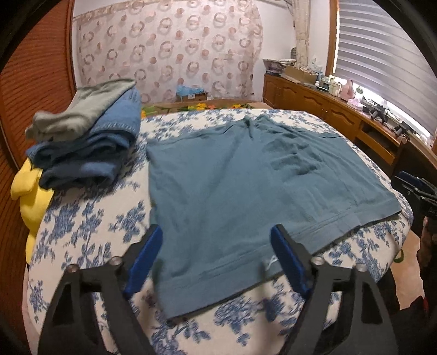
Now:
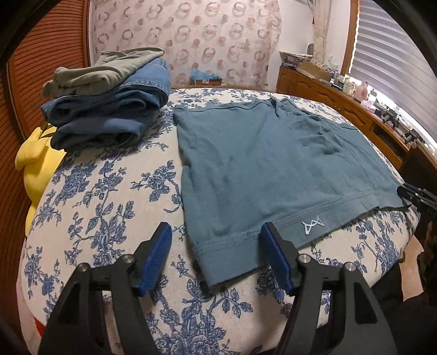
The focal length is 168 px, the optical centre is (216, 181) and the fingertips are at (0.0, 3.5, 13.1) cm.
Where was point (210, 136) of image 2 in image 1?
[177, 172]
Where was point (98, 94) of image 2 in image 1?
[72, 140]
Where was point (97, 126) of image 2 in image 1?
[75, 170]
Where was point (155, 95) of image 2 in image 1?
[123, 137]
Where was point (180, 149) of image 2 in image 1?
[149, 188]
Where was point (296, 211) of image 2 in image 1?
[256, 247]
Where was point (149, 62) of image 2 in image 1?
[119, 99]
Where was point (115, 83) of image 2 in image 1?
[84, 131]
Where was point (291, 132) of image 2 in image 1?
[263, 155]
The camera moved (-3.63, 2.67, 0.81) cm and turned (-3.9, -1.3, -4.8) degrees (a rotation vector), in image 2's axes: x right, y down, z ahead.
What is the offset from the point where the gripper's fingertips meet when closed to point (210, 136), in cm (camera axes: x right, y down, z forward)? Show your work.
Same point in image 1: (177, 172)
Lens distortion: small
Corrected for the turn = (177, 172) rotated by (3.9, 1.3, 4.8) degrees = (182, 157)
Shift in x = 182 - 210 = -28 px
Pixels from centre = 182 - 216 = -34 px
Depth = (focal length * move right - pixels from centre * move ahead) / shift = (168 * (-3.63) - (-34) * 0.81) / (-28) = (-609.84 - (-27.54)) / (-28) = -582.3 / (-28) = 20.8 cm
Right of the camera = (x - centre x) * depth / focal length = (210 - 216) * 20.8 / 168 = -0.7 cm
Down from the camera = (y - centre y) * depth / focal length = (136 - 181) * 20.8 / 168 = -5.6 cm
From the fingertips = (right, down, depth) - fingertips = (-0.7, -5.6, 20.8) - (0.0, 3.5, 13.1) = (-0.7, -9.1, 7.7) cm
Would closing now pinch that exact spot? no
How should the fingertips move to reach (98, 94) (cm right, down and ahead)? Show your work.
Same point in image 1: (72, 140)
Lens distortion: too large to triangulate
Depth ~ 14.1 cm
Right of the camera ~ -14.0 cm
Down from the camera ~ -10.3 cm
From the fingertips = (right, down, depth) - fingertips = (-14.0, -10.3, 14.1) - (0.0, 3.5, 13.1) = (-14.0, -13.8, 1.0) cm
Would closing now pinch that exact spot? no
